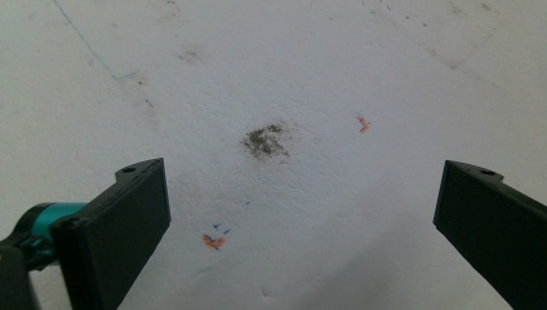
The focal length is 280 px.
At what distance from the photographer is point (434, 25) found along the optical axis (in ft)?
0.703

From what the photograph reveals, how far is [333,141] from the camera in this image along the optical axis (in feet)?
0.482

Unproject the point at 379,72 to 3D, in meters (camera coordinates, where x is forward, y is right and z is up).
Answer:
(0.179, 0.068, 0.053)

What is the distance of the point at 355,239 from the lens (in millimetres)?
122

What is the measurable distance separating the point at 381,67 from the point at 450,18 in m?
0.098

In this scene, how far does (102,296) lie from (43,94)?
0.128m

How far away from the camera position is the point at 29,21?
16.5 centimetres

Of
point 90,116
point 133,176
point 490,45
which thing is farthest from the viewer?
point 490,45

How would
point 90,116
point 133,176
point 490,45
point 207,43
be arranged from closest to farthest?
point 133,176 → point 90,116 → point 207,43 → point 490,45

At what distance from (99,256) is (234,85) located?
11.7 centimetres

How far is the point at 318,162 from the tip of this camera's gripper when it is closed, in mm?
29

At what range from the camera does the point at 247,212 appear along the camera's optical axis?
0.401ft

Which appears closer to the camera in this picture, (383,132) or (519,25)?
(383,132)

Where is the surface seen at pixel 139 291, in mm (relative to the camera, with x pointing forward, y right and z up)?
(102, -49, -50)

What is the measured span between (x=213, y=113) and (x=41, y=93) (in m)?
0.087

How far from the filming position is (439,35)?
0.682 feet

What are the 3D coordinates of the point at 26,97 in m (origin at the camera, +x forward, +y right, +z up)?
(0.138, -0.123, 0.029)

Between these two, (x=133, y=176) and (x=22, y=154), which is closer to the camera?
(x=133, y=176)

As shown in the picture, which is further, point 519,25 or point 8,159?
point 519,25

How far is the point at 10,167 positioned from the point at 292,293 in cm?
13.0

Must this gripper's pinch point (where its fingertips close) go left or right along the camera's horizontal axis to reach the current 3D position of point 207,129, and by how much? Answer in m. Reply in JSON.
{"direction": "left", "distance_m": 0.043}

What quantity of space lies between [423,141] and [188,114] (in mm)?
128

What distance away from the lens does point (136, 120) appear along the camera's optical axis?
0.139m

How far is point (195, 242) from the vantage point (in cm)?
11.4

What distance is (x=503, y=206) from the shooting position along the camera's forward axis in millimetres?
69

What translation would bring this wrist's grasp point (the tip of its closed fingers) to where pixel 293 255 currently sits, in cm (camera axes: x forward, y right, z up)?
(0.2, -0.1, -3.4)

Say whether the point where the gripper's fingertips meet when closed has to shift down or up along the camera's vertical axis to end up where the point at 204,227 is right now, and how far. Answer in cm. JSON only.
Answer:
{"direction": "down", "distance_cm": 2.3}
